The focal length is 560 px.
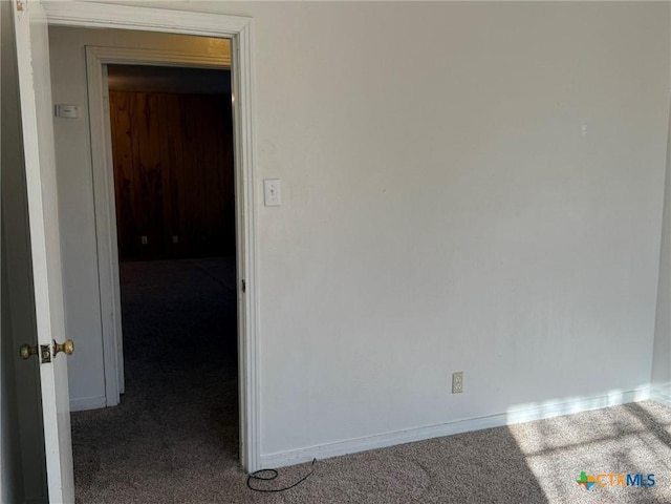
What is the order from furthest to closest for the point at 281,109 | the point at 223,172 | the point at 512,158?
the point at 223,172
the point at 512,158
the point at 281,109

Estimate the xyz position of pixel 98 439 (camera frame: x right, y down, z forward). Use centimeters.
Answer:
(-121, 95, 283)

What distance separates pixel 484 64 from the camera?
267 cm

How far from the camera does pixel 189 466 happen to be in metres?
2.57

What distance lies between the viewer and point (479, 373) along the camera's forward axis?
2912 mm

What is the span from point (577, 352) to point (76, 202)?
115 inches

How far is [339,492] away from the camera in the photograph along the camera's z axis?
7.77 ft

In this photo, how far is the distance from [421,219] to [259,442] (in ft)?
4.21

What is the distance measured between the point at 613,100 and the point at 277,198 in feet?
6.33

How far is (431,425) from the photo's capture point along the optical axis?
2.85 m

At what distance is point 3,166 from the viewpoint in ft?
6.23

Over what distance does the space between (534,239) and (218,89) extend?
5895 millimetres

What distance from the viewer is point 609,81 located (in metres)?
2.96

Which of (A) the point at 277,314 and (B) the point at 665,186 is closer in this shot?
(A) the point at 277,314

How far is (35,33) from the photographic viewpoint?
1708 mm

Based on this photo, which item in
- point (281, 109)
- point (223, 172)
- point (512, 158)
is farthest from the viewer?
point (223, 172)

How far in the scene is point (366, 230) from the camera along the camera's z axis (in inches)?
102

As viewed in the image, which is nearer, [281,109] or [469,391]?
[281,109]

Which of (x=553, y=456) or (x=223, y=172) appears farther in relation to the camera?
(x=223, y=172)

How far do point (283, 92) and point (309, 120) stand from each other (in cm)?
16

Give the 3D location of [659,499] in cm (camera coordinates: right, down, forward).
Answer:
(136, 103, 232)

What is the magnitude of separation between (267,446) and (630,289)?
7.30 feet

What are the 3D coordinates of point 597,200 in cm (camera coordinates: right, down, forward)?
(143, -28, 304)
